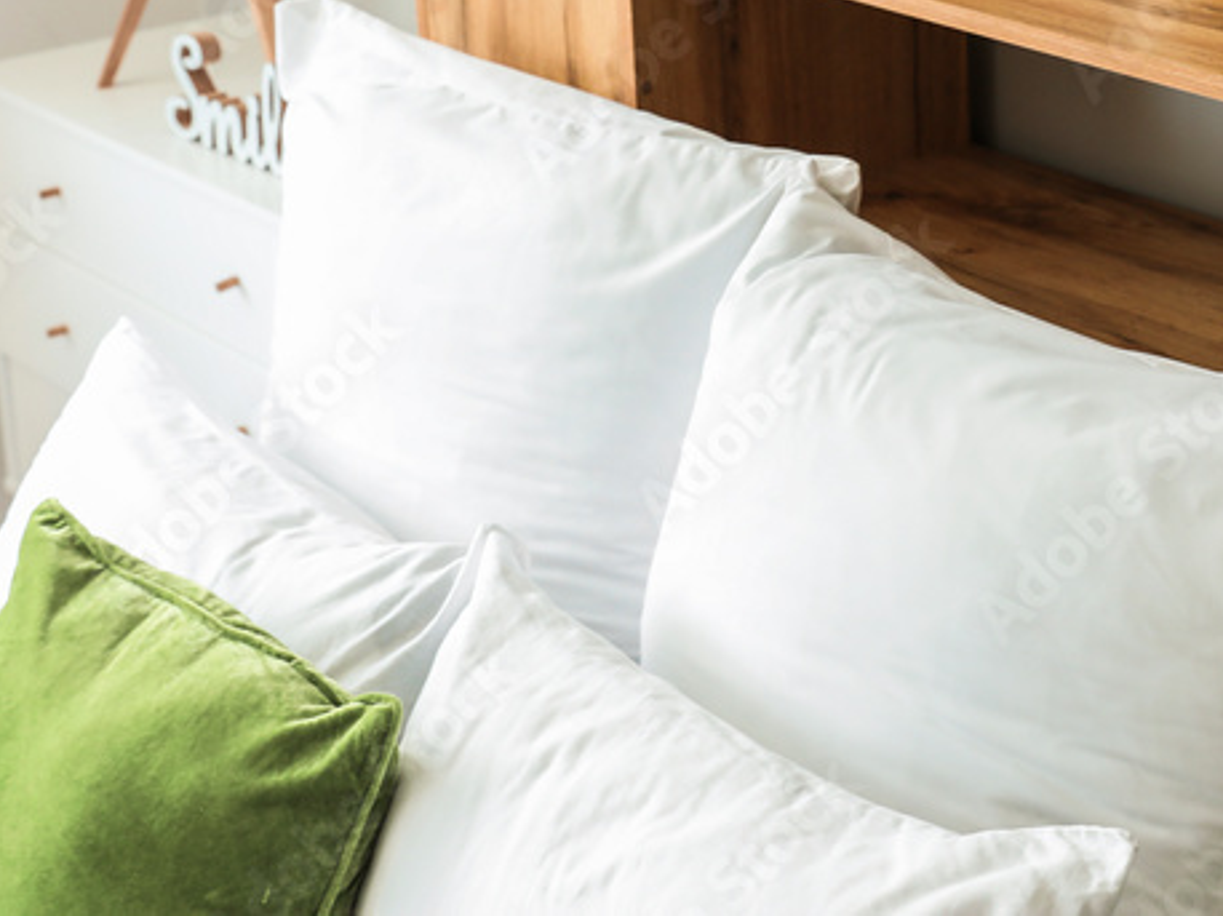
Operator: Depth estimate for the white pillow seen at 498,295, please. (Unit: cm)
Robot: 251.3 cm
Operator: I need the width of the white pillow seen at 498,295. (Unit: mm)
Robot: 512 mm
